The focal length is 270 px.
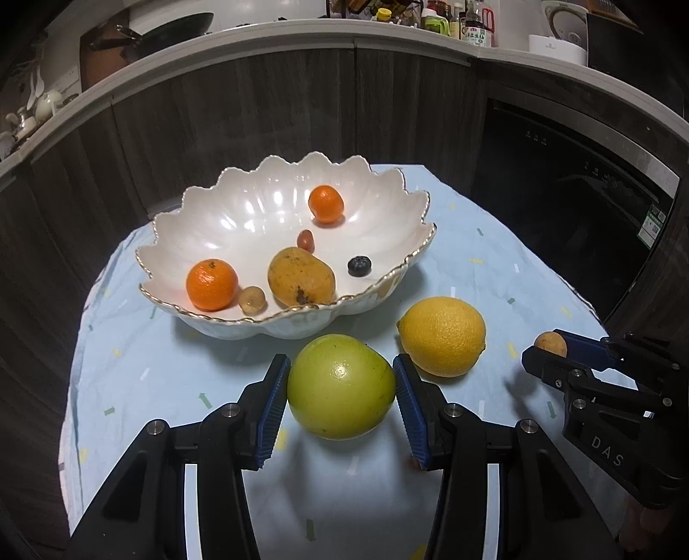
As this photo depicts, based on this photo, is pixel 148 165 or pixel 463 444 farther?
pixel 148 165

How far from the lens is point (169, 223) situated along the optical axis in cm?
24.2

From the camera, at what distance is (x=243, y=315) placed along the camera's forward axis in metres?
0.21

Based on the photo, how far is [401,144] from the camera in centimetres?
64.4

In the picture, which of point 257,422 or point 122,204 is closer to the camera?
point 257,422

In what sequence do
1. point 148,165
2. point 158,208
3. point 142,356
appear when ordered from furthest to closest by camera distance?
point 158,208 > point 148,165 > point 142,356

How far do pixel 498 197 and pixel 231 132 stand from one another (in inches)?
29.80

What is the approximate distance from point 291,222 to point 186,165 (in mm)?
431

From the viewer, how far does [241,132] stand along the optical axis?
506 millimetres

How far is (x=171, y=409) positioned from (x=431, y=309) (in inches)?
8.05

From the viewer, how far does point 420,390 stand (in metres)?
0.09

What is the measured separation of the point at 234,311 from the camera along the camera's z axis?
0.21 metres

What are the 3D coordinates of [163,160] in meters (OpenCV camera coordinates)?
(-0.432, -0.320, 0.475)

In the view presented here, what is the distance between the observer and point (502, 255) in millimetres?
266

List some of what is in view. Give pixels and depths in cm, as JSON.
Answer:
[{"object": "small red fruit", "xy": [305, 239], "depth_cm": 26.6}, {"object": "large lemon", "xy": [441, 335], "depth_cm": 15.3}, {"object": "blueberry", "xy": [358, 266], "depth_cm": 24.1}, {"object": "small tan fruit", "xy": [252, 299], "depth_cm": 20.7}, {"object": "green apple", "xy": [340, 385], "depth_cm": 9.5}, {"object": "yellow-brown mango", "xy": [300, 280], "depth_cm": 19.5}]

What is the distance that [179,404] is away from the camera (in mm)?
163

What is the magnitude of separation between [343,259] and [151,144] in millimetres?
577

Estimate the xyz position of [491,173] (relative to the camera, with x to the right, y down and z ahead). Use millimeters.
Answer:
(455, -366, 657)
